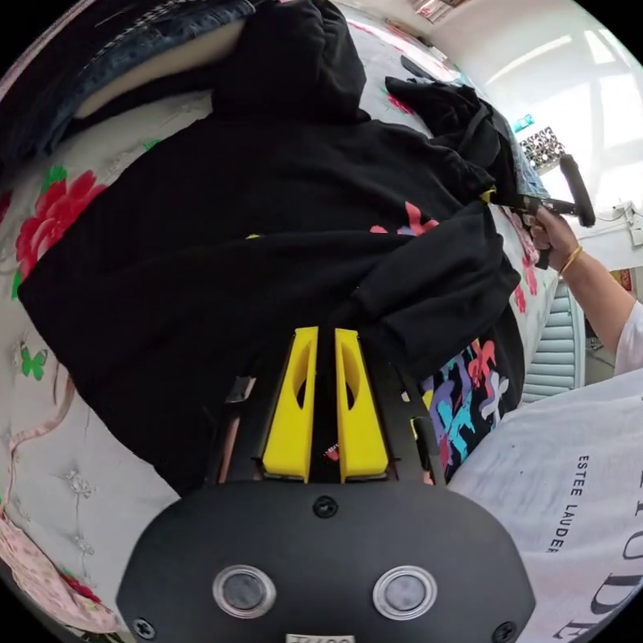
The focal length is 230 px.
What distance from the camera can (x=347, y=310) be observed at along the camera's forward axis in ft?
0.704

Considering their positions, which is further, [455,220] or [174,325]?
[455,220]

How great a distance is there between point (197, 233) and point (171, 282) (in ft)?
0.161

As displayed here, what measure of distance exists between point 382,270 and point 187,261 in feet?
0.601

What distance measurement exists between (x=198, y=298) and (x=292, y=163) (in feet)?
0.539

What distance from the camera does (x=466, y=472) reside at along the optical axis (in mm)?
259

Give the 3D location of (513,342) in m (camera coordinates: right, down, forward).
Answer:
(0.425, 0.043, 0.390)

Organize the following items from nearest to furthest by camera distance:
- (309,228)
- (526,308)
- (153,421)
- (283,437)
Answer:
(283,437) < (153,421) < (309,228) < (526,308)

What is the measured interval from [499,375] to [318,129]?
50.5cm

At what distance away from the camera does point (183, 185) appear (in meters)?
0.173

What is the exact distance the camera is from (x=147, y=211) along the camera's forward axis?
0.163 meters

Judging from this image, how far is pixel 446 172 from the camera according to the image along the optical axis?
0.350 meters

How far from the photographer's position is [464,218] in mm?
323

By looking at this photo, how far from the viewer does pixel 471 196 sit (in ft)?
1.210

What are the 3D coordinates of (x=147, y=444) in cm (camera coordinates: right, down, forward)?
(-15.2, 10.3, 14.4)

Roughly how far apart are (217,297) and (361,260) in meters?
0.141

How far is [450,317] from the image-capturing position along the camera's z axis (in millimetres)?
252

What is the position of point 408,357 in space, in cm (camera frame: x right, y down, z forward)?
(9.4, 3.9, 23.1)

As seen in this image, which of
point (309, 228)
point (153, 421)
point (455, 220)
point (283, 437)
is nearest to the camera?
point (283, 437)

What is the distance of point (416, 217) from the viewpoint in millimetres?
289

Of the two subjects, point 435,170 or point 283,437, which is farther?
point 435,170

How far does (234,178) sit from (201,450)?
249 millimetres

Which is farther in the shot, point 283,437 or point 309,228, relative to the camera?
point 309,228
